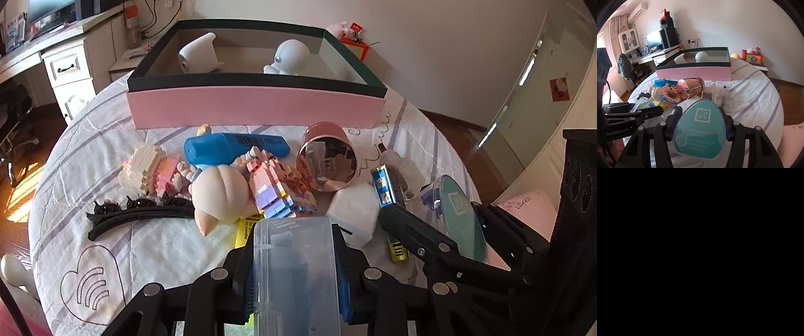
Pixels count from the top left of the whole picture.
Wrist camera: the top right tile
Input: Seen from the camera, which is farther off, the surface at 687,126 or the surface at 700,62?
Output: the surface at 700,62
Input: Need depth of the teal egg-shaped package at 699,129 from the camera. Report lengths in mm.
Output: approx. 66 millimetres
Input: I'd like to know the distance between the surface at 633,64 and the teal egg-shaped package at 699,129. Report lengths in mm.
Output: approx. 2127 millimetres
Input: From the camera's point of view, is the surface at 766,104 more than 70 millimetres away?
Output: yes
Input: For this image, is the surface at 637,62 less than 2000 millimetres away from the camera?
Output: yes
